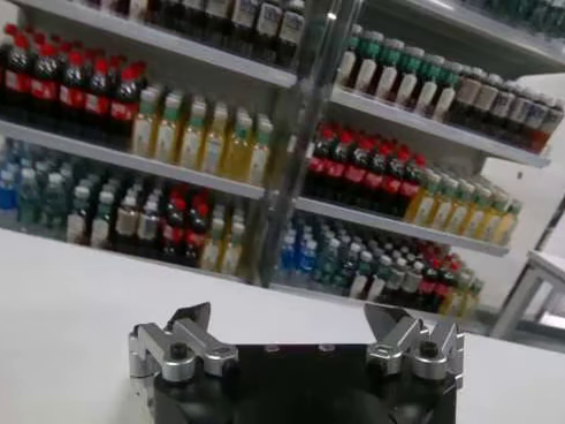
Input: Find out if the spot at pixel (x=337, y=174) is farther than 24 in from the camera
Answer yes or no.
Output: Yes.
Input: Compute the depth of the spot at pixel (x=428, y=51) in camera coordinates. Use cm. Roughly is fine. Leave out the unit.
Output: 151
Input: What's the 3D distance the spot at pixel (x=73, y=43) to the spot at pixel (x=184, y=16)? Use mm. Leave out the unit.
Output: 436
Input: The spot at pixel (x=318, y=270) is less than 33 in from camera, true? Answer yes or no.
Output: No.
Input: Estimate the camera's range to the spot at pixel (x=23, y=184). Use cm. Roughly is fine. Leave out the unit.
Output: 108
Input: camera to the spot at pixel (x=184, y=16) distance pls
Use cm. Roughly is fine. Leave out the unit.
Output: 107
